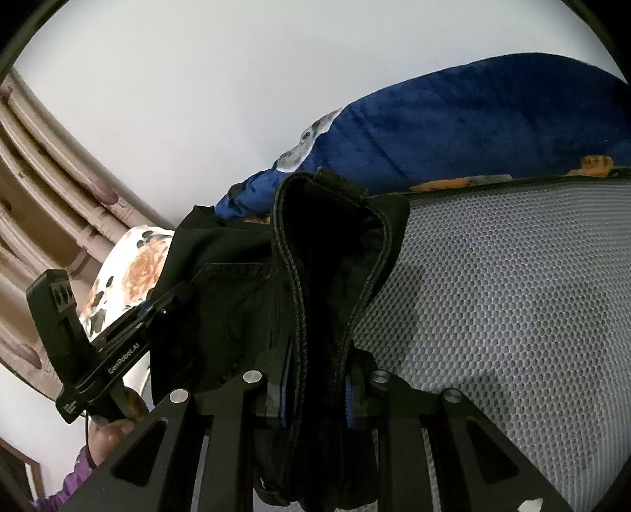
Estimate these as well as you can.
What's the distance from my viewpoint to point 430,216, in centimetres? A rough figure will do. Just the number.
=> 22
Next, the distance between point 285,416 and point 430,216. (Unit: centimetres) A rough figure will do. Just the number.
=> 22
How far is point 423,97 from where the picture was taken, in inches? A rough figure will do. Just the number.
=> 6
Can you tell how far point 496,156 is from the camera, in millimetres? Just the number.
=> 154
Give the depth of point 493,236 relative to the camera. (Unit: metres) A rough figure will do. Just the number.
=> 0.17
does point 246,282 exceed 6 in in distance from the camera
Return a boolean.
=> True
